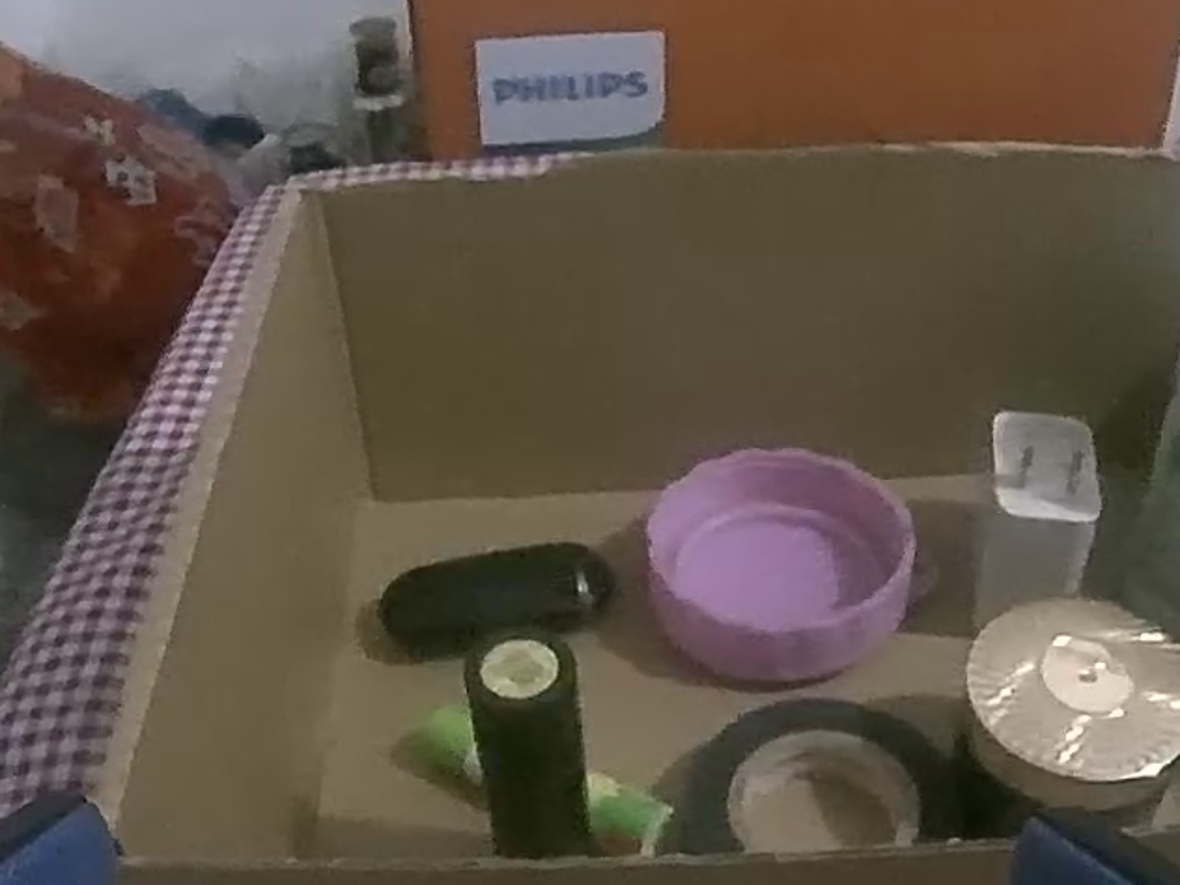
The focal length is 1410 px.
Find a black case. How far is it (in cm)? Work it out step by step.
Position in the image: (493, 592)
Edge pixels: (378, 623), (616, 575)
Size in the image = sqrt((616 - 378)^2 + (623 - 575)^2) = 243 px
Real size: about 6.7 cm
Distance = focal length * real size / size in the image = 1410 * 6.7 / 243 = 38.9 cm
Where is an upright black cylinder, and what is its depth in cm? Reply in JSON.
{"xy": [525, 751], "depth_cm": 27.9}
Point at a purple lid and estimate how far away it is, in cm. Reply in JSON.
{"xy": [777, 564], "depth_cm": 38.9}
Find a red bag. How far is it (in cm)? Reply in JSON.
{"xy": [55, 228], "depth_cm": 100.1}
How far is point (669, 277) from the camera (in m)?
0.383
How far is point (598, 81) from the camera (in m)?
0.719
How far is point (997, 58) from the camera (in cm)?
71.2
